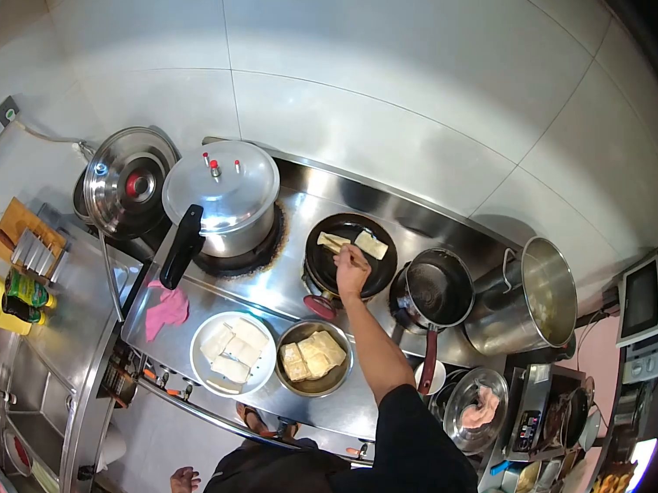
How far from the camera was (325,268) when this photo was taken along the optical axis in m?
0.867

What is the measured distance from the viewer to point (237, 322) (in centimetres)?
65.9

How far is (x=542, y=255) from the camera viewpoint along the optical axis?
0.650m

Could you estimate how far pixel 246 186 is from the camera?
62.2 cm

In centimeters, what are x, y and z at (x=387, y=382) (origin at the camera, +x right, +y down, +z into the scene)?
(10.9, 23.7, 42.3)

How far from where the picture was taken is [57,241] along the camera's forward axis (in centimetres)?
60.5

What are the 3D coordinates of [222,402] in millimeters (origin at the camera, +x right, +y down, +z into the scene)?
(-570, 871, 1214)

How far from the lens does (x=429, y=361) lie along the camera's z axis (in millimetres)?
596

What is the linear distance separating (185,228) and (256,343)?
13.73 inches

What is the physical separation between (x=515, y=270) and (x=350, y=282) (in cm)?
45.3

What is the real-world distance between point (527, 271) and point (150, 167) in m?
1.291

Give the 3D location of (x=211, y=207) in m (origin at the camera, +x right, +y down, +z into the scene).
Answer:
(-0.274, -0.096, 0.584)

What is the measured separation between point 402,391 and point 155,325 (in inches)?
28.45

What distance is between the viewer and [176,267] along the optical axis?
507 mm

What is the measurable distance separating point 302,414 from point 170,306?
1.694ft

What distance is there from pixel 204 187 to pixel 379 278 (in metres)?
0.531

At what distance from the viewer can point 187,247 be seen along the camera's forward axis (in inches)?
20.83

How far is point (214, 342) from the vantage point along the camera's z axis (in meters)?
0.626
